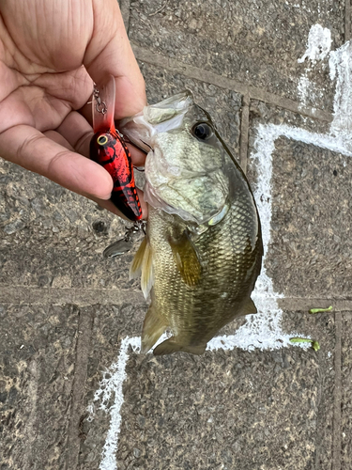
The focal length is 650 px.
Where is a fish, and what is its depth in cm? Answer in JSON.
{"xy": [192, 227], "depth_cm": 38.5}
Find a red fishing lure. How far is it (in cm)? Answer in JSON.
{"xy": [113, 153], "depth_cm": 34.0}
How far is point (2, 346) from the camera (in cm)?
43.1
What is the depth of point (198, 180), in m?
0.387
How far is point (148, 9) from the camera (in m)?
0.505
